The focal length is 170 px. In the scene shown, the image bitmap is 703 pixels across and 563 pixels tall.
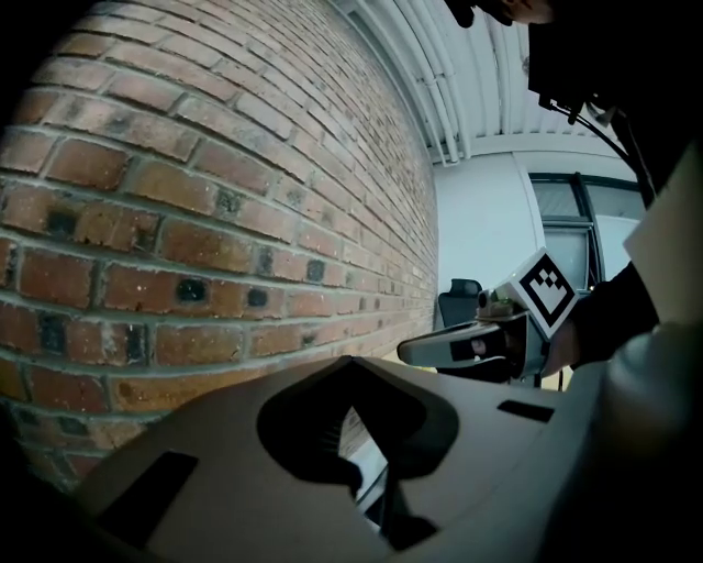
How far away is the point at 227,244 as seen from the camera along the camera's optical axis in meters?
0.180

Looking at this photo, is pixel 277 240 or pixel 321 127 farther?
pixel 321 127

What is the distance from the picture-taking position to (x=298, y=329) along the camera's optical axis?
0.270 meters

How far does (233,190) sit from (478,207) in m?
2.167

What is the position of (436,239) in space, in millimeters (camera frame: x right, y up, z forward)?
(895, 398, 1553)

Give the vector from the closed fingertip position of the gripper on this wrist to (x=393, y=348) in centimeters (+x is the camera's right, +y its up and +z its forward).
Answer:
(17.5, -23.2, 52.4)

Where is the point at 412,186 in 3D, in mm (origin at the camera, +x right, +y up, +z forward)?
(370, 534, 858)

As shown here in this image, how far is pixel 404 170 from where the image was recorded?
749 millimetres

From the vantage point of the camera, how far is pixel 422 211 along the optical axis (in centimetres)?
104.1

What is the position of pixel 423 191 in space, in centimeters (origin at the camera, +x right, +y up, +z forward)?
(56.5, 65.5, 111.3)

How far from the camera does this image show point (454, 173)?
65.92 inches

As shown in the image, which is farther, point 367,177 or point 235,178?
point 367,177

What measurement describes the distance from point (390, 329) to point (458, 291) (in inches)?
46.90

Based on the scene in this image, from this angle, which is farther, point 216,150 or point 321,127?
point 321,127

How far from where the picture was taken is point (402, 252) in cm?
68.3

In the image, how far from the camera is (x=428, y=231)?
1197mm

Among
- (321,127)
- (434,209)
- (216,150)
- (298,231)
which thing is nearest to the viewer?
(216,150)

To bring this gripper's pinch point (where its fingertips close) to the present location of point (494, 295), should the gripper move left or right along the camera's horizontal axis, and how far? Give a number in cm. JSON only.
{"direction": "right", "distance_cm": 16.1}

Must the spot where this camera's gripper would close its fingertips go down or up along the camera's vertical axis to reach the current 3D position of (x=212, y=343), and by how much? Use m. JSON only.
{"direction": "down", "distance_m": 0.027}

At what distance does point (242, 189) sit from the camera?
18.6 cm

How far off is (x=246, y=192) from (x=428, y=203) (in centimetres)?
144.8

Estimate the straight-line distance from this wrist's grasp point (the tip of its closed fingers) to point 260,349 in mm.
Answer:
179

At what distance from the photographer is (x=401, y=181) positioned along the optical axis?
2.295 ft

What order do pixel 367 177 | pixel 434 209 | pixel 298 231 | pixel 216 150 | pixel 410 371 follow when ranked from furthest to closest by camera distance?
pixel 434 209, pixel 367 177, pixel 298 231, pixel 216 150, pixel 410 371

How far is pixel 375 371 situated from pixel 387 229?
53.7 cm

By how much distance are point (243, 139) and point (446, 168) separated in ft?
7.974

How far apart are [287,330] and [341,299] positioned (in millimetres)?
141
